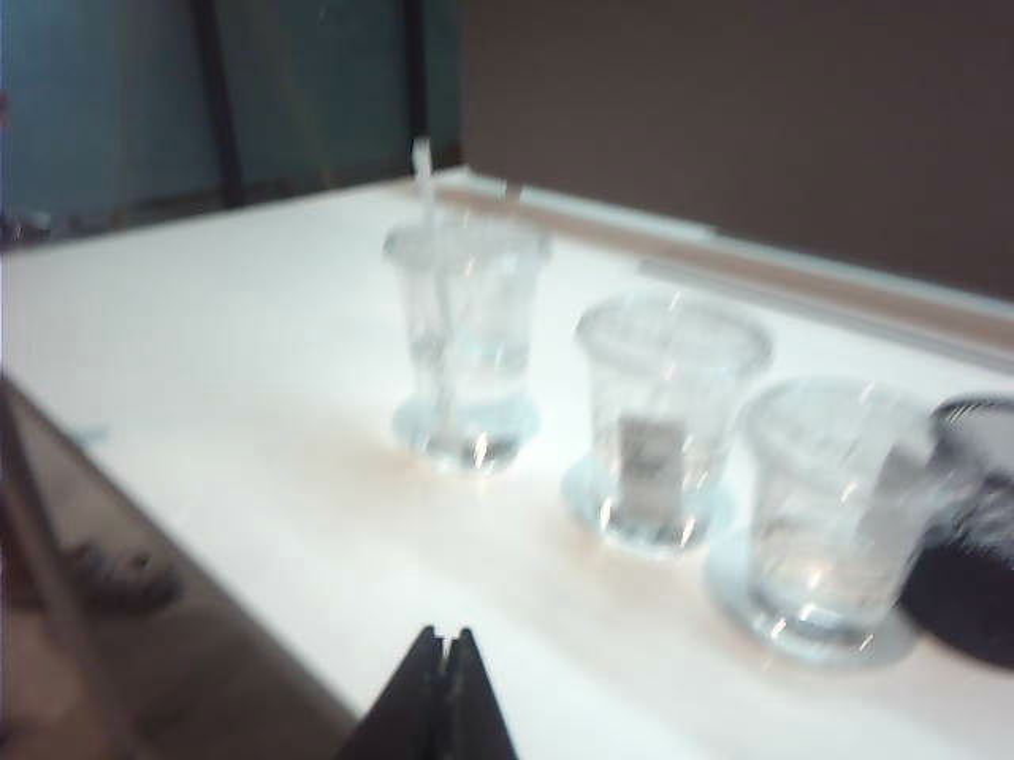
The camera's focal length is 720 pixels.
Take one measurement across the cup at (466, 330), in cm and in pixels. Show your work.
Real span ~ 15.4 cm
Edge pixels: (466, 217), (466, 469)
Span in pixels = 469 - 217 = 252 px
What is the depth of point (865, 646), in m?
0.332
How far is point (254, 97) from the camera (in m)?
3.188
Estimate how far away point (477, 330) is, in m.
0.401
